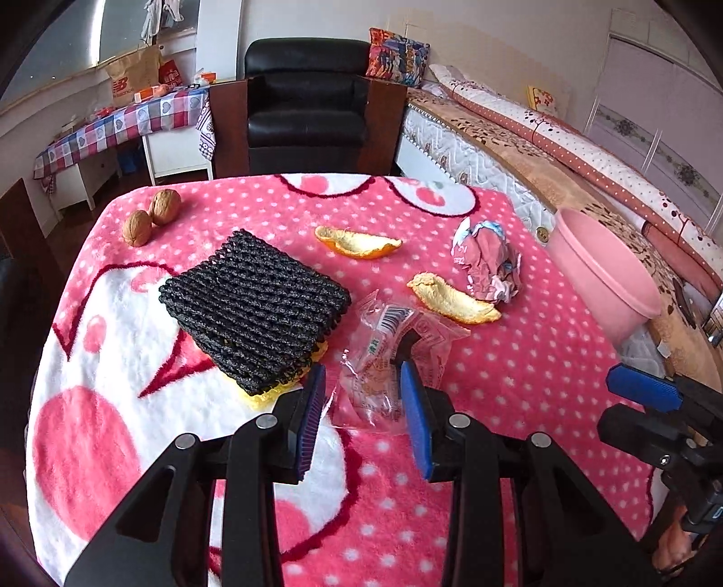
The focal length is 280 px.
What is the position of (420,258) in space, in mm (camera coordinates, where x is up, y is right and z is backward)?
(35, 50, -238)

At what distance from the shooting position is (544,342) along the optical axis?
0.193m

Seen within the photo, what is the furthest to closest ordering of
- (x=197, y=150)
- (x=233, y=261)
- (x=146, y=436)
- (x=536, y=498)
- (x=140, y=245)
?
(x=197, y=150) > (x=140, y=245) > (x=233, y=261) > (x=146, y=436) > (x=536, y=498)

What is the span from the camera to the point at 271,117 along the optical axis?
40.44 inches

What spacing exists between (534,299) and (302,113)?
4.200 feet

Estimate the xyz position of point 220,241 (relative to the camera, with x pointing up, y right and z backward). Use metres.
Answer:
(0.048, -0.122, -0.214)

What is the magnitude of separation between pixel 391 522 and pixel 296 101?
5.452ft

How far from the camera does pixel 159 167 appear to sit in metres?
1.064

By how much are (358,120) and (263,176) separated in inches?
43.44

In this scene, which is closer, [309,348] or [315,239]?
[309,348]

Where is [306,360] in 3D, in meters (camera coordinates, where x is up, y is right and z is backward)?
(-0.032, -0.029, -0.138)

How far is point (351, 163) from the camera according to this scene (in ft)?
4.186

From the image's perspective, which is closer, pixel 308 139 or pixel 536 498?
pixel 536 498

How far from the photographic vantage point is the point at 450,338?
0.553 feet

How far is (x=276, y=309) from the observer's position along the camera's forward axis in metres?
0.148

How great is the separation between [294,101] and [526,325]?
1.580 meters

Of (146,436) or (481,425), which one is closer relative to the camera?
(481,425)

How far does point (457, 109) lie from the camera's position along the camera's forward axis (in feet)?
3.153

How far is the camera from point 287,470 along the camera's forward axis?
0.209 ft

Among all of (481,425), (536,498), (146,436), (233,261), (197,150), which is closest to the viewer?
(536,498)

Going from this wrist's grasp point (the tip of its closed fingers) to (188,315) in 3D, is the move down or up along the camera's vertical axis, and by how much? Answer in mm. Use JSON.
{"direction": "up", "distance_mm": 25}

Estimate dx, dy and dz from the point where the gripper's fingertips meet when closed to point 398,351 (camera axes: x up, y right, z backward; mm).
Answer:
(6, 19, -17)

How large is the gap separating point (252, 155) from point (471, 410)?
1.355 m

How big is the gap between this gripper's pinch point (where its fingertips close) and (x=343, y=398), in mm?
17

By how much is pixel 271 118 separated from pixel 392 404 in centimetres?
132.0

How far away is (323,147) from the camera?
1178 mm

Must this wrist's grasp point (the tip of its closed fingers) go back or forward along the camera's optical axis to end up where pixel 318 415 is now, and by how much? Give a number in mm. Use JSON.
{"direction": "back", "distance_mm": 32}
